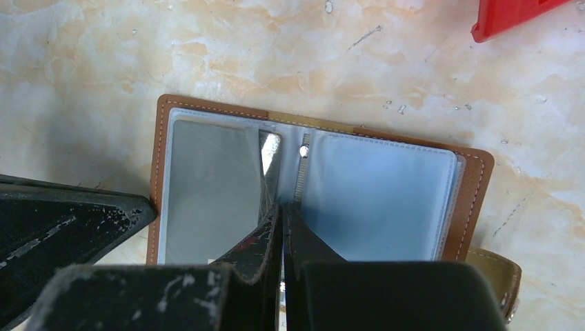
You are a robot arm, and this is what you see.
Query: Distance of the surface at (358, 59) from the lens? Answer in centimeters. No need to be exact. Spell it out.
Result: fourteen centimetres
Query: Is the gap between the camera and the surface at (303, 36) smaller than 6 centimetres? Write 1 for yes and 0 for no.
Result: 0
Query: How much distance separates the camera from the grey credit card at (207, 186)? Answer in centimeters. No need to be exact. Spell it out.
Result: fifteen centimetres
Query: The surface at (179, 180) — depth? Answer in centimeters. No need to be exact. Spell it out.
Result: sixteen centimetres
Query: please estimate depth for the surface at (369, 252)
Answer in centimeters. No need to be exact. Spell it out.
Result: fourteen centimetres
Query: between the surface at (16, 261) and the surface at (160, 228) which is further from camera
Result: the surface at (160, 228)
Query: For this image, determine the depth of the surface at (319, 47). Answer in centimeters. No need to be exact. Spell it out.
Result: fourteen centimetres
